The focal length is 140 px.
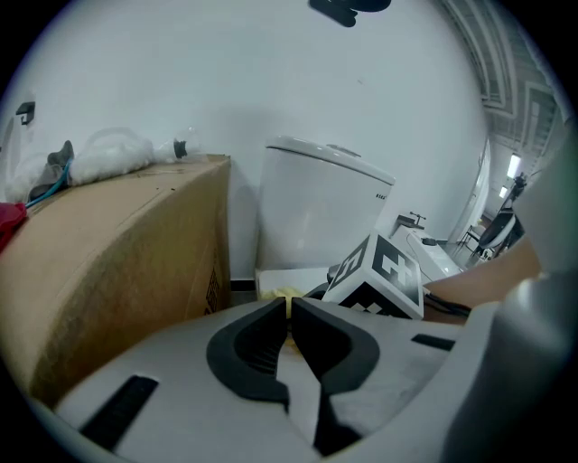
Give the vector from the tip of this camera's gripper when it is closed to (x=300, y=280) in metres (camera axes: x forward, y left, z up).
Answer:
(0.212, -0.019, -0.069)

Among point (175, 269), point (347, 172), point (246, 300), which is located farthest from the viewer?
point (246, 300)

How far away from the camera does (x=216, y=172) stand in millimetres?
230

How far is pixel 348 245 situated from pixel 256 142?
1.442 feet

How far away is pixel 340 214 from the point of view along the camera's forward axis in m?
0.338

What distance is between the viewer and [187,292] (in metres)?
0.134

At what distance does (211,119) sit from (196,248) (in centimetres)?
40.1

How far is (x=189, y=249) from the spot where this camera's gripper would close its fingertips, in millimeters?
136

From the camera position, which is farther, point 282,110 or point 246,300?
point 246,300

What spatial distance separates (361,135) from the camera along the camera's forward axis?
1.446 ft

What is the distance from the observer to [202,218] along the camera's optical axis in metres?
0.188

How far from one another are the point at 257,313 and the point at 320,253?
334 mm

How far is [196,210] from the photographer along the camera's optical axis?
0.509 ft

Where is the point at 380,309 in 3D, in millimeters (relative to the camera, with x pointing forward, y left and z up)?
(84, -69, -60)

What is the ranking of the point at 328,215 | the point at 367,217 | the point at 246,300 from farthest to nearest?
the point at 246,300, the point at 367,217, the point at 328,215

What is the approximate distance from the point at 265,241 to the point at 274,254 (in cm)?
4.8

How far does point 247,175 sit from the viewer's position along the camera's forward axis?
0.434 metres

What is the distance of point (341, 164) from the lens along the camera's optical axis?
0.265 meters

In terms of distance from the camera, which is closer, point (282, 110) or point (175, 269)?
point (175, 269)

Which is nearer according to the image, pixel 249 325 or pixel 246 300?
pixel 249 325

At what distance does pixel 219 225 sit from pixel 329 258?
334 mm

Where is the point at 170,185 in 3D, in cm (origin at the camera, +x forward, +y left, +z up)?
(9.8, 10.9, 4.1)

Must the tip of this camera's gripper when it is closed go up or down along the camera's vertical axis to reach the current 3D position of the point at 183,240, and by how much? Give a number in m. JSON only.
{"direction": "up", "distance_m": 0.043}

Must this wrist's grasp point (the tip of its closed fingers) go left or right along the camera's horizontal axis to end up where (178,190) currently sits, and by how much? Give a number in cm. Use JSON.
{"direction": "left", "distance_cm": 10.6}

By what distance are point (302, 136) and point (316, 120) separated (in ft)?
0.245

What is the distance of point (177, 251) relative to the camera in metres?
0.110

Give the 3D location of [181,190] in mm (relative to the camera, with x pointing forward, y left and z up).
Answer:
(106, 101, 38)
